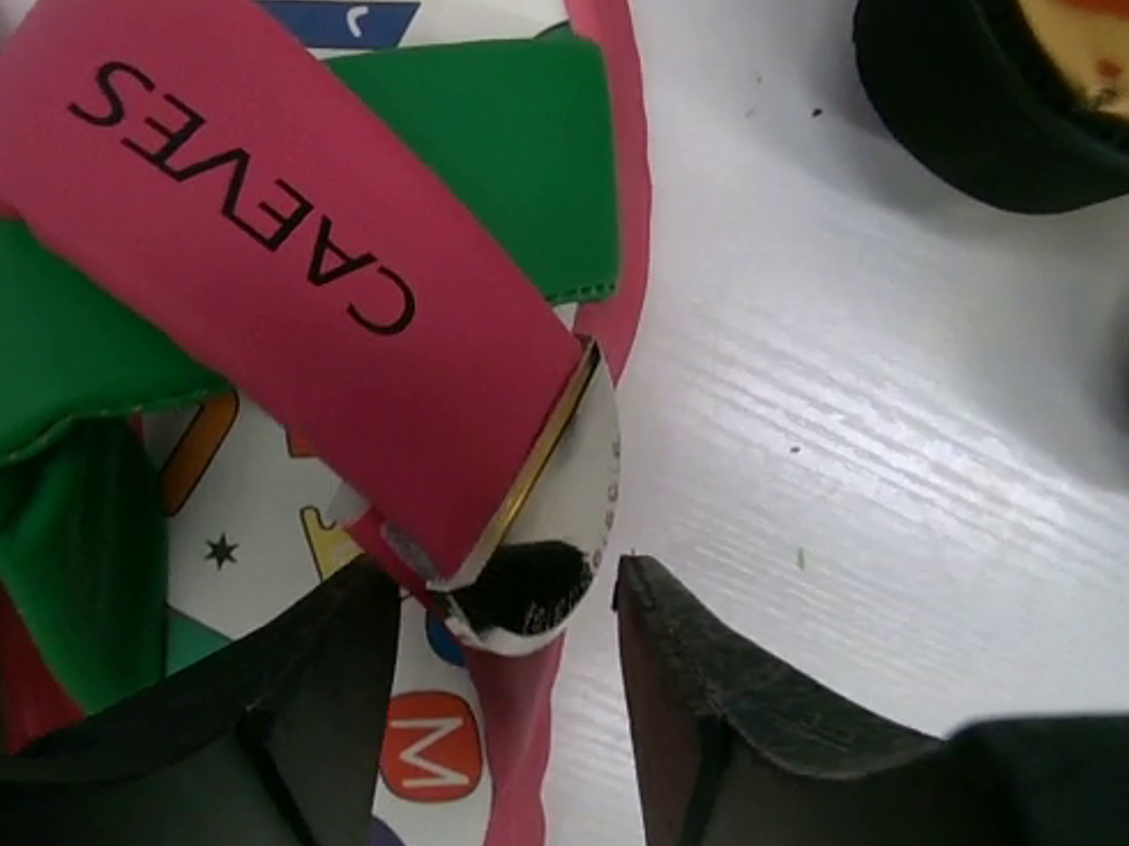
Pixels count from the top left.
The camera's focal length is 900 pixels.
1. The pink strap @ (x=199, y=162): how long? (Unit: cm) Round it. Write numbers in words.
eight centimetres
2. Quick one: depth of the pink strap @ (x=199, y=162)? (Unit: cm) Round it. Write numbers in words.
eleven centimetres
